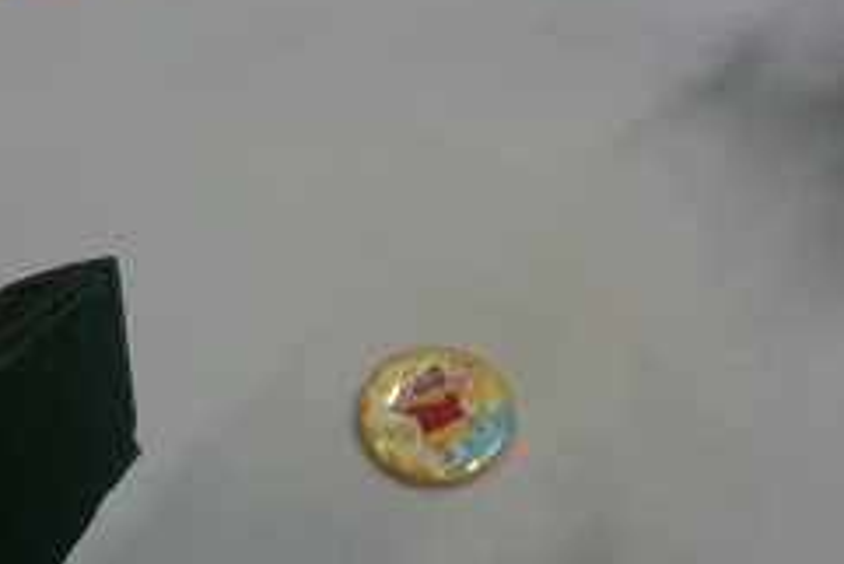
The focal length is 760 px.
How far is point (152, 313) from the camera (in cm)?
24.3
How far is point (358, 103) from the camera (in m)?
0.330
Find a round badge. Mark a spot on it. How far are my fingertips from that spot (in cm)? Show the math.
Where the fingertips would meet: at (495, 310), depth ≈ 11.4 cm
Round badge: at (432, 401), depth ≈ 21.8 cm
Forward = object depth - fingertip depth = 21.8 - 11.4 = 10.4 cm
Right of the fingertips ≈ -0.9 cm
Down from the fingertips ≈ 3.3 cm
Straight-line distance = √(forward² + right² + down²) = √(10.4² + (-0.9)² + 3.3²) = 10.9 cm
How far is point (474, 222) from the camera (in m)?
0.281
